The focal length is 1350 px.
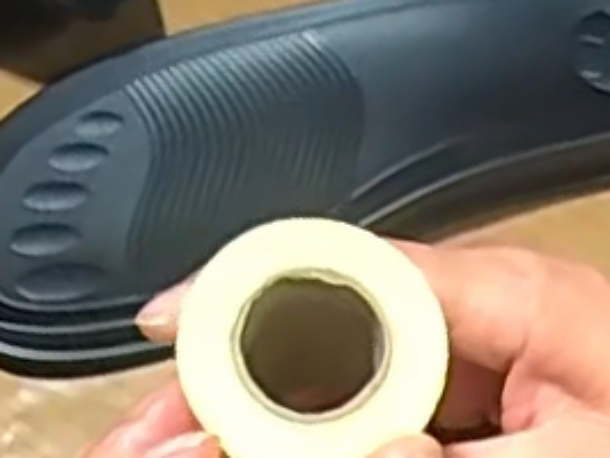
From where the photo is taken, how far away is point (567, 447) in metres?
0.30

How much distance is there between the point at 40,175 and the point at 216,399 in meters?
0.17

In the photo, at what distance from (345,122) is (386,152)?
1.7 cm

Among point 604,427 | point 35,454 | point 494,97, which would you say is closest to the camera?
point 604,427

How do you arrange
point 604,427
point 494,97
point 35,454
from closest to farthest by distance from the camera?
point 604,427 → point 35,454 → point 494,97

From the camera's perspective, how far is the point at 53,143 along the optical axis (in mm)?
392

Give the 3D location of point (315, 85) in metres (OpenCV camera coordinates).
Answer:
(0.003, -0.043, 0.402)

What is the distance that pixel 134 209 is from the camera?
15.07 inches

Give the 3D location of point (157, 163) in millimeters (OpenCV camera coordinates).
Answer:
(-43, -19, 391)

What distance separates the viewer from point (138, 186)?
0.39m

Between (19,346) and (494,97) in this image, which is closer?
(19,346)

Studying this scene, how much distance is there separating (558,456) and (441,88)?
13.5 centimetres

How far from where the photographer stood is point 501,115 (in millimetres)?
394

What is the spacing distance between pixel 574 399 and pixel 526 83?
0.414 feet

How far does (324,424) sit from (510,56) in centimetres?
20.4

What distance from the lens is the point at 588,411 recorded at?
1.003 ft

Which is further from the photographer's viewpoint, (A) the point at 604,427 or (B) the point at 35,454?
(B) the point at 35,454

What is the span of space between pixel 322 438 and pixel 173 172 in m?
0.17

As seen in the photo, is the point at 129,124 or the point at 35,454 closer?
the point at 35,454

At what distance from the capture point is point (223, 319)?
240mm

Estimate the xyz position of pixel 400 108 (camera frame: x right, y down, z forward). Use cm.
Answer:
(2.8, -3.6, 39.8)

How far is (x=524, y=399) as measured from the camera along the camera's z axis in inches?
12.24

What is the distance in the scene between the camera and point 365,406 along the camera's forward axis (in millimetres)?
234
